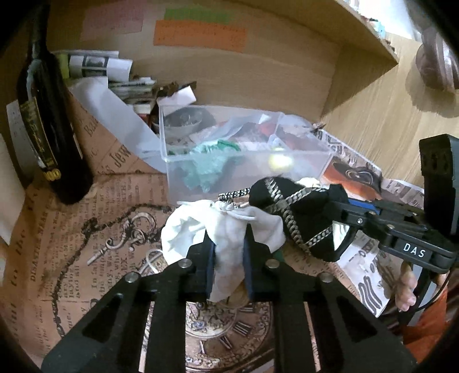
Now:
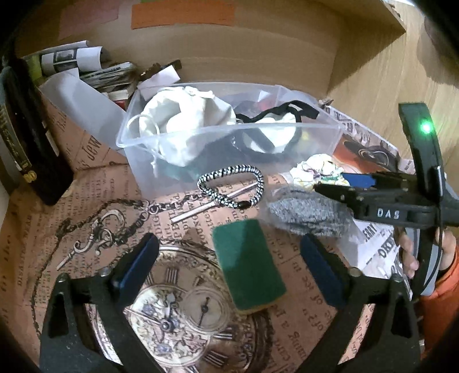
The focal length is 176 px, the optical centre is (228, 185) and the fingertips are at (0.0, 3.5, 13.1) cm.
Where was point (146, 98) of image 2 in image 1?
[166, 114]
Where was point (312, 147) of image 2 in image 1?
[305, 169]
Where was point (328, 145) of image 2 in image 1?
[320, 168]
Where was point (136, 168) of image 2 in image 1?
[173, 179]
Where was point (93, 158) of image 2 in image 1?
[120, 165]
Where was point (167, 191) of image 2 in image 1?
[192, 200]
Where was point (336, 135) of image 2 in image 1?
[327, 159]
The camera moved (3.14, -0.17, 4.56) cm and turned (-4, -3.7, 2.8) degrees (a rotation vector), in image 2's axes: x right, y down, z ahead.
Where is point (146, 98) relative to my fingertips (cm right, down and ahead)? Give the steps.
Same point in image 1: (166, 114)
Lens distortion: too large to triangulate
Depth ≈ 23.0 cm
Right of the camera ≈ -12.9 cm
Down from the camera ≈ -13.6 cm
From the fingertips = (right, down, depth) - fingertips = (-12.9, -13.6, 23.0) - (0.0, 3.5, 13.1) = (-12.9, -17.1, 9.9) cm
Between the fingers? no
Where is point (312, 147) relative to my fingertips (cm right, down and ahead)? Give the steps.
Same point in image 1: (305, 169)
Lens distortion: too large to triangulate
Depth ≈ 19.8 cm
Right of the camera ≈ 10.4 cm
Down from the camera ≈ -4.7 cm
From the fingertips = (right, down, depth) - fingertips = (10.4, -4.7, 19.8) - (0.0, 3.5, 13.1) = (10.4, -8.2, 6.7) cm
Between the fingers? no
